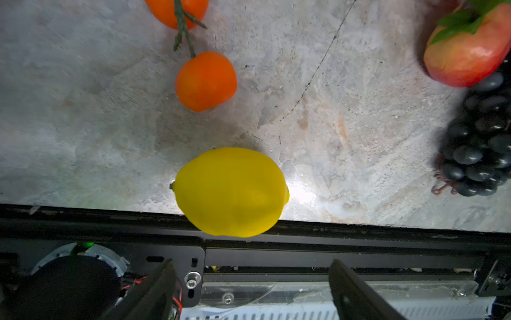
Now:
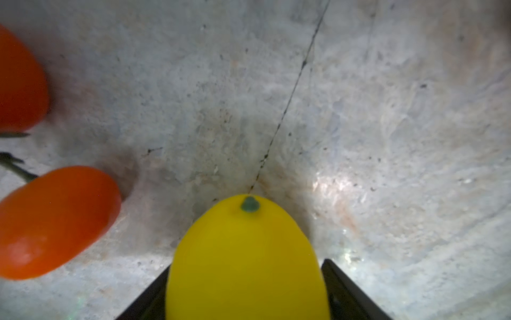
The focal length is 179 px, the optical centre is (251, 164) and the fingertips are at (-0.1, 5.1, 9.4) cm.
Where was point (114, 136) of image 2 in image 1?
[228, 51]
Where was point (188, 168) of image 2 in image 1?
[266, 82]
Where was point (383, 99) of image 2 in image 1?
[365, 64]
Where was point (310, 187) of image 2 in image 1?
[327, 107]
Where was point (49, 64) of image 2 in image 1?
out of view
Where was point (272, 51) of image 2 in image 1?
[322, 27]
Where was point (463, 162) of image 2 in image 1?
[395, 105]
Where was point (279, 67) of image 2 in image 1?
[323, 36]
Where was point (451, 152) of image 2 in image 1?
[390, 99]
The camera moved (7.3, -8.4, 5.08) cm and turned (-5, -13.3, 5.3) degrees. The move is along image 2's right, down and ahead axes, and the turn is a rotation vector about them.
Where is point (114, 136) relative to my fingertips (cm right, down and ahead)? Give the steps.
Same point in image 1: (228, 51)
Lens distortion: small
With the camera's turn undone = (228, 51) rotated by (5, 13.3, -5.3) degrees = (258, 30)
Shift in x = 258 - 114 = 144 px
Pixels from centre = 258 - 251 = 7 px
Depth = (focal length × move right - pixels from centre × move ahead) / shift = (179 × 7.3 - 7 × 5.08) / 144 = (1306.7 - 35.56) / 144 = 1271.14 / 144 = 8.8 cm
Right of the camera = (x - centre x) × depth / focal length = (114 - 251) × 8.8 / 179 = -6.7 cm
Down from the camera = (y - centre y) × depth / focal length = (136 - 164) × 8.8 / 179 = -1.4 cm
From the fingertips = (right, down, depth) - fingertips = (-6.7, -1.4, 8.8) - (-0.1, 5.1, 9.4) = (-6.6, -6.5, -0.6) cm
Would the fingertips close on that exact spot? no
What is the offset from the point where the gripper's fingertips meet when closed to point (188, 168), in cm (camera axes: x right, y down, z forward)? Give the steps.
Same point in image 1: (266, 82)
Lens distortion: small
With the camera's turn undone = (266, 82) rotated by (5, 13.3, -5.3) degrees = (302, 55)
Shift in x = 302 - 188 = 114 px
Pixels from centre = 302 - 251 = 51 px
Depth = (focal length × move right - pixels from centre × move ahead) / shift = (179 × 7.3 - 51 × 5.08) / 114 = (1306.7 - 259.08) / 114 = 1047.62 / 114 = 9.2 cm
Right of the camera = (x - centre x) × depth / focal length = (188 - 251) × 9.2 / 179 = -3.2 cm
Down from the camera = (y - centre y) × depth / focal length = (168 - 164) × 9.2 / 179 = 0.2 cm
From the fingertips = (right, down, depth) - fingertips = (-3.2, 0.2, 9.2) - (-0.1, 5.1, 9.4) = (-3.1, -4.9, -0.2) cm
Would the fingertips close on that exact spot? no
